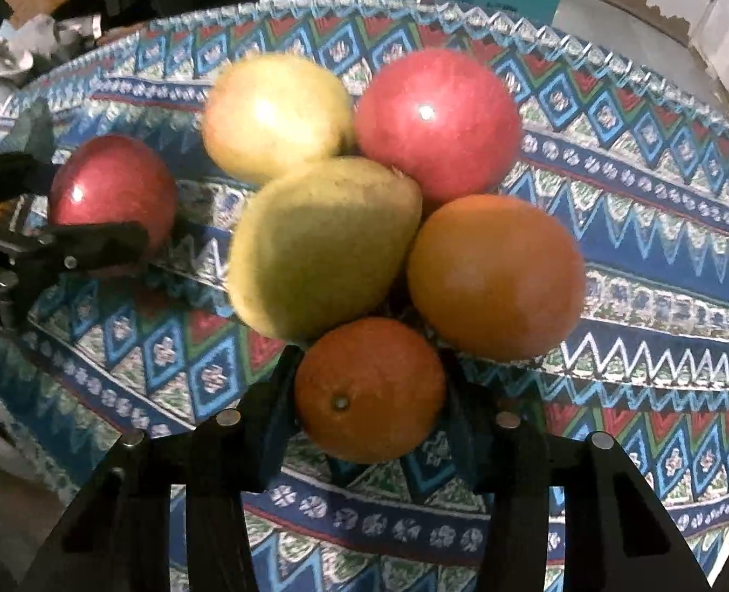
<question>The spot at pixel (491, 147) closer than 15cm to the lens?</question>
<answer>yes</answer>
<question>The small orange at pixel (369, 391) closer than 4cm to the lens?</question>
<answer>no</answer>
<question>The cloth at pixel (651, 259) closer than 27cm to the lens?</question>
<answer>yes</answer>
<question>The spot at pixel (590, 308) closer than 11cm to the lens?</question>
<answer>no</answer>
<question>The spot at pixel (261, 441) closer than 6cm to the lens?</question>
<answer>no</answer>
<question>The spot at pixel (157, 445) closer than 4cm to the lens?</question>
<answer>no</answer>
